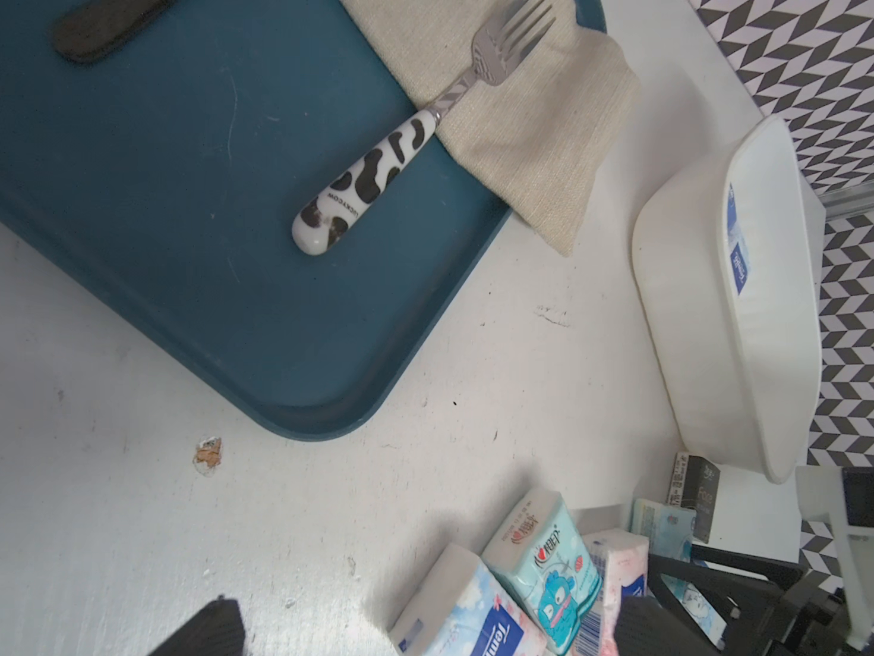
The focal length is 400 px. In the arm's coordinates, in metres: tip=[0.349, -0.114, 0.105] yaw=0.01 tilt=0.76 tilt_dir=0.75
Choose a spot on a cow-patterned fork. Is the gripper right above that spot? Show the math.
Cow-patterned fork: at (513, 31)
Going straight down, the gripper lands at: (283, 509)
Error right in the picture ≈ 0.104 m
Error up in the picture ≈ 0.215 m
Picture right, in the arm's axes = (cos(yaw), sin(yaw)) = (cos(0.01), sin(0.01)) = (1.000, 0.010)
Picture up, in the arm's axes = (-sin(yaw), cos(yaw)) = (-0.010, 1.000)
Move = error right * picture right + error up * picture up = 0.104 * (1.000, 0.010) + 0.215 * (-0.010, 1.000) = (0.102, 0.216) m
New position = tip + move = (0.349, -0.114) + (0.102, 0.216) = (0.451, 0.102) m
Distance to move = sqrt(0.102^2 + 0.216^2) = 0.239 m
Lined up (within 0.02 m)? 0.239 >= 0.02, so no
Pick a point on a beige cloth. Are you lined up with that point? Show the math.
Beige cloth: at (528, 132)
Going straight down, the gripper lands at: (283, 509)
Error right in the picture ≈ 0.117 m
Error up in the picture ≈ 0.171 m
Picture right, in the arm's axes = (cos(yaw), sin(yaw)) = (cos(0.01), sin(0.01)) = (1.000, 0.010)
Picture up, in the arm's axes = (-sin(yaw), cos(yaw)) = (-0.010, 1.000)
Move = error right * picture right + error up * picture up = 0.117 * (1.000, 0.010) + 0.171 * (-0.010, 1.000) = (0.115, 0.172) m
New position = tip + move = (0.349, -0.114) + (0.115, 0.172) = (0.464, 0.058) m
Distance to move = sqrt(0.115^2 + 0.172^2) = 0.207 m
Lined up (within 0.02 m)? 0.207 >= 0.02, so no
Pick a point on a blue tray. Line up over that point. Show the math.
Blue tray: at (152, 162)
Going straight down, the gripper lands at: (283, 509)
Error right in the picture ≈ -0.048 m
Error up in the picture ≈ 0.118 m
Picture right, in the arm's axes = (cos(yaw), sin(yaw)) = (cos(0.01), sin(0.01)) = (1.000, 0.010)
Picture up, in the arm's axes = (-sin(yaw), cos(yaw)) = (-0.010, 1.000)
Move = error right * picture right + error up * picture up = -0.048 * (1.000, 0.010) + 0.118 * (-0.010, 1.000) = (-0.049, 0.118) m
New position = tip + move = (0.349, -0.114) + (-0.049, 0.118) = (0.300, 0.004) m
Distance to move = sqrt((-0.049)^2 + 0.118^2) = 0.128 m
Lined up already (within 0.02 m)? 0.128 >= 0.02, so no
